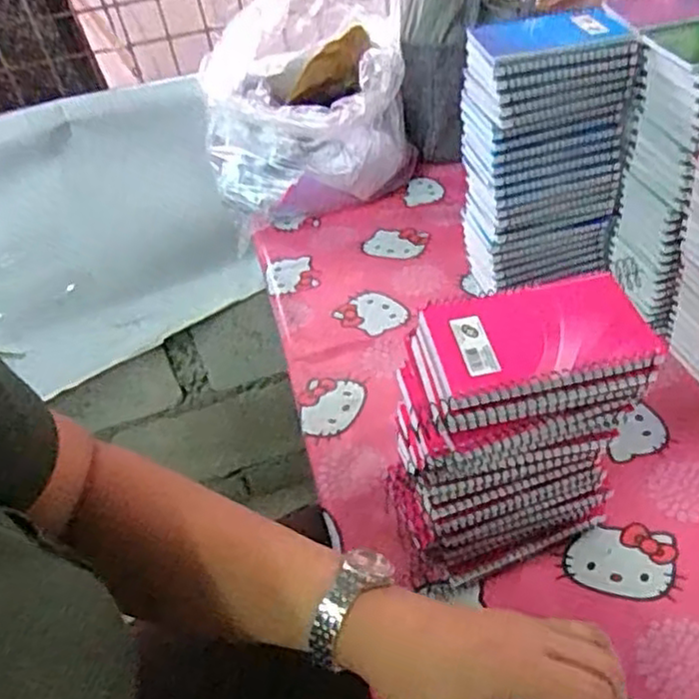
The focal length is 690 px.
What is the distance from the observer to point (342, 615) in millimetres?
355

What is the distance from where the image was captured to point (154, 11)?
0.980m

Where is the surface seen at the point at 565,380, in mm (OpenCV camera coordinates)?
(128, 19, 400)

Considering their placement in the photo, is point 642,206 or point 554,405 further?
point 642,206

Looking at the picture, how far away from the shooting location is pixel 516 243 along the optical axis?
2.332 ft

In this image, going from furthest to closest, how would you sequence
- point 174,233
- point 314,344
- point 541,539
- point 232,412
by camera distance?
point 232,412
point 174,233
point 314,344
point 541,539

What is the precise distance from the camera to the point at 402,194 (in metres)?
1.012

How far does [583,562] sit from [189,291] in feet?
2.745

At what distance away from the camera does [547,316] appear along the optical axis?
0.435 metres

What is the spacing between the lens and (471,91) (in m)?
0.661

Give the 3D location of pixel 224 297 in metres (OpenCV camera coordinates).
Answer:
(-0.212, -0.089, 1.202)

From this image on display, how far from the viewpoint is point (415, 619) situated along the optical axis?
1.126 feet

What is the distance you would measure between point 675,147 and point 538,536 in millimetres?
361

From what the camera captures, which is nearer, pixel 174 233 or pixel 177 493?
pixel 177 493

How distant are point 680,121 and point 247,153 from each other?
0.567 meters

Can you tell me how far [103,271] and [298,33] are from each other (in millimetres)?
480

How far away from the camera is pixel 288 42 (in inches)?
41.39

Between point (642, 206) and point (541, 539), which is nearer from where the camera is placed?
point (541, 539)

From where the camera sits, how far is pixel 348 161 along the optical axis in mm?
938

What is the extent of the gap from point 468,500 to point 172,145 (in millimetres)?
791

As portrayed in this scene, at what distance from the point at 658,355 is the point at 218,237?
0.865 metres

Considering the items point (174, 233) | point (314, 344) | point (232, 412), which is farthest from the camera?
point (232, 412)

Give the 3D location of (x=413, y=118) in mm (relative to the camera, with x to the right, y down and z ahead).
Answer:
(96, -338, 1019)
